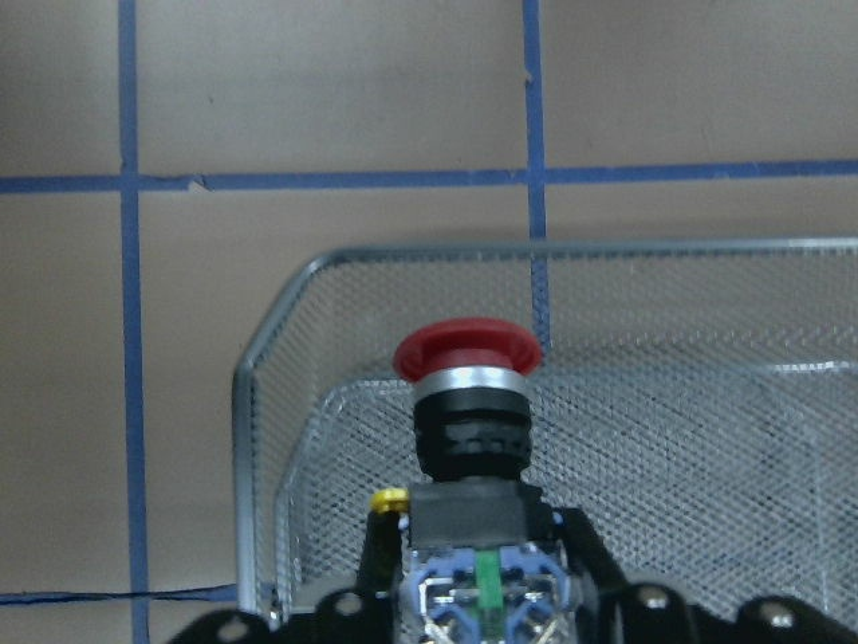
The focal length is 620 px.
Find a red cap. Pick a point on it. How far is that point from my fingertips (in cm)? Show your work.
Where the fingertips would meet: at (478, 551), depth ≈ 16.0 cm
Red cap: at (463, 341), depth ≈ 17.1 cm
Forward = object depth - fingertip depth = 17.1 - 16.0 = 1.1 cm
Right of the fingertips ≈ -0.4 cm
Down from the fingertips ≈ -5.4 cm
Total distance = sqrt(forward^2 + right^2 + down^2) = sqrt(1.1^2 + (-0.4)^2 + (-5.4)^2) = 5.5 cm
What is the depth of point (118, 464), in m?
0.355
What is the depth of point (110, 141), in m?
0.360
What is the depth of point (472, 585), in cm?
13.1
